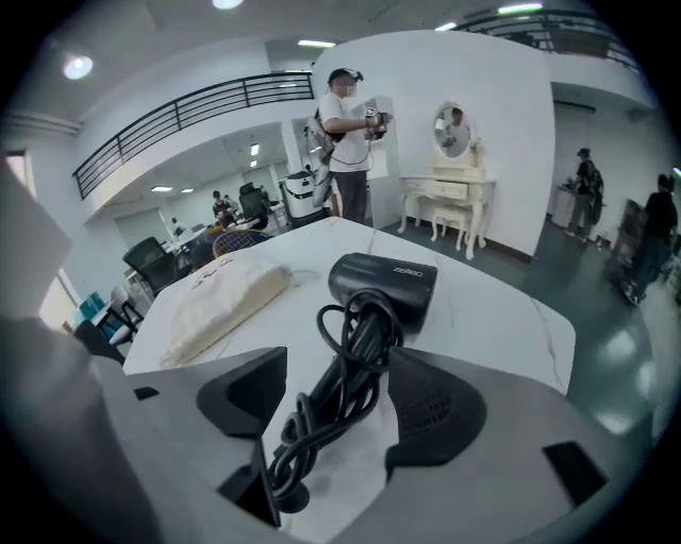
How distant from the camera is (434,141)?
142.1 centimetres

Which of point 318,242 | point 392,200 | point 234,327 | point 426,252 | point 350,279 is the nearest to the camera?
point 350,279

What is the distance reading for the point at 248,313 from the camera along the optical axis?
0.240 metres

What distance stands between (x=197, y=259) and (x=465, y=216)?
2.363 metres

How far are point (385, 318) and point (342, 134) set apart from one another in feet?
4.857

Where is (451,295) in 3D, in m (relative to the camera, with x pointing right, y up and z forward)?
(0.162, -0.037, 0.201)

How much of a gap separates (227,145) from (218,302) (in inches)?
197.92

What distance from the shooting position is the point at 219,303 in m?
0.230

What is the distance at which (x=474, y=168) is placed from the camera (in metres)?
1.187

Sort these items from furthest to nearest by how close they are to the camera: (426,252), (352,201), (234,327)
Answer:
1. (352,201)
2. (426,252)
3. (234,327)

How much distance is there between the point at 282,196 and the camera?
313.5 centimetres

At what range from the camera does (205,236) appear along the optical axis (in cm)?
171.7

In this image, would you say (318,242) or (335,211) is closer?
(318,242)

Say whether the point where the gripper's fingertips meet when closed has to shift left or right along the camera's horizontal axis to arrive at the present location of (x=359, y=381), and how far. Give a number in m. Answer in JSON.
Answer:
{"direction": "right", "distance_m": 0.024}

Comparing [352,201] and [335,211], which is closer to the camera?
[352,201]

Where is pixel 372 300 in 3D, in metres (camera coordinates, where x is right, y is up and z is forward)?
(0.032, -0.028, 0.145)

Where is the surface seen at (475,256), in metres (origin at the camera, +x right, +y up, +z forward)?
(1.448, 0.141, 1.398)

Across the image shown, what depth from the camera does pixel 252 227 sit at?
99.76 inches

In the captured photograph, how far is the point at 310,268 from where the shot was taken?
332mm

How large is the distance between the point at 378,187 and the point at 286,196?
1881 mm

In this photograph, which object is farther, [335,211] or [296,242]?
[335,211]

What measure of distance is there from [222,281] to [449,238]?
225.8 cm

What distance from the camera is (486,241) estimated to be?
1.487 metres

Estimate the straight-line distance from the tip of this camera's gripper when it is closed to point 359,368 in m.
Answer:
0.036

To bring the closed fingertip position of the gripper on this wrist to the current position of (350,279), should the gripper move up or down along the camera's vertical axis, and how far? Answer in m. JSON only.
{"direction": "up", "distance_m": 0.042}

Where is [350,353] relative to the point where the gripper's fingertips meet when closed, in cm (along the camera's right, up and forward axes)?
(1.7, -1.6, 1.8)
